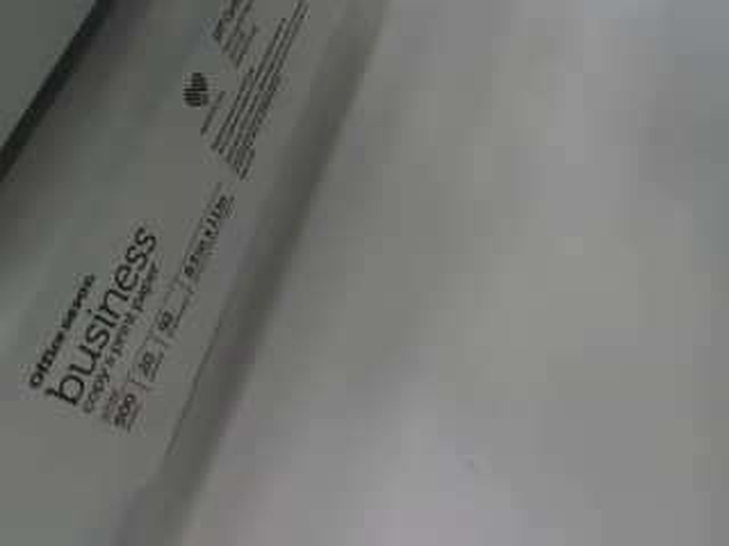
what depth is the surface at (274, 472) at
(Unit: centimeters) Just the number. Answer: 16.2
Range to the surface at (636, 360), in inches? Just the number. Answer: 5.8
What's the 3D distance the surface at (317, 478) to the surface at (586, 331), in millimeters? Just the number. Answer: 69
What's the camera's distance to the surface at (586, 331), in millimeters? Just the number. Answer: 153
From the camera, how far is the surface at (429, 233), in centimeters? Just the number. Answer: 18.0
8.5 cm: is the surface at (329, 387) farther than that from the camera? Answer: yep
